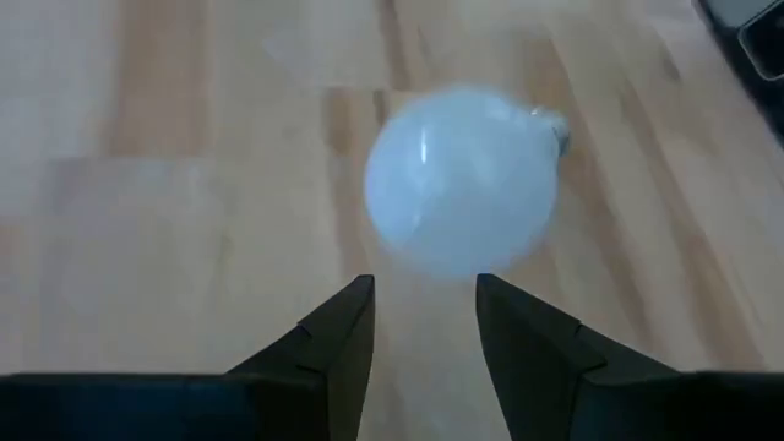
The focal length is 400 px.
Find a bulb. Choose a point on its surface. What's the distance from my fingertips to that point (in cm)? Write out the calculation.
Where the fingertips would meet: pixel (431, 293), depth ≈ 11.0 cm
Bulb: pixel (461, 172), depth ≈ 17.3 cm
Forward = object depth - fingertip depth = 17.3 - 11.0 = 6.3 cm
Right of the fingertips ≈ 1.9 cm
Down from the fingertips ≈ -4.2 cm
Total distance = √(forward² + right² + down²) = √(6.3² + 1.9² + (-4.2)²) = 7.8 cm
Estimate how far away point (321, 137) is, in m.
0.157
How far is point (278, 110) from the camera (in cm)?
15.7
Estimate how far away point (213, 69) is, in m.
0.157
